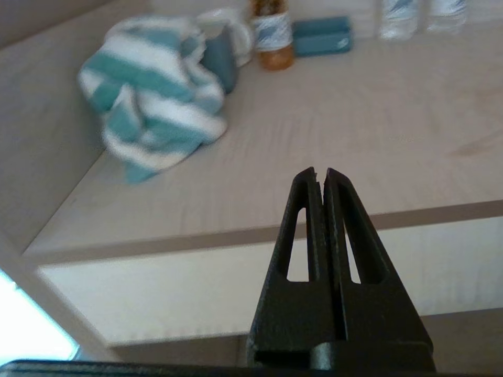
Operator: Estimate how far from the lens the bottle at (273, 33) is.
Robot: 0.553 m.
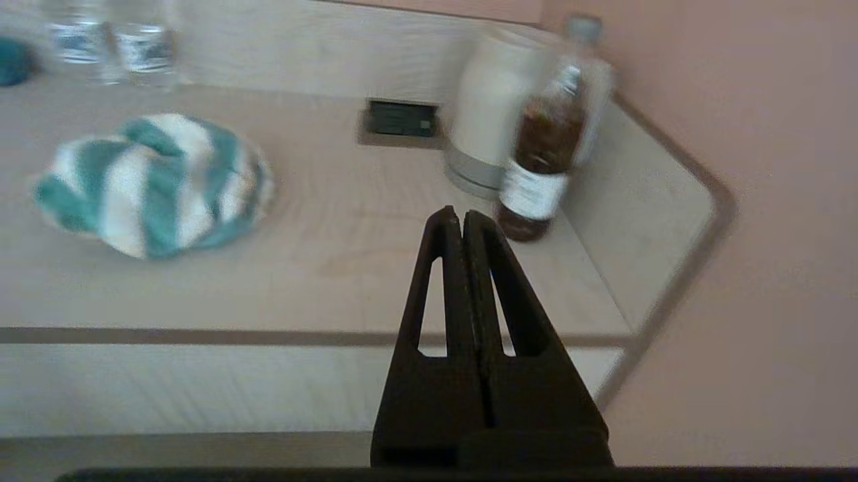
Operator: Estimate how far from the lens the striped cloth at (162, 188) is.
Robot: 0.373 m.
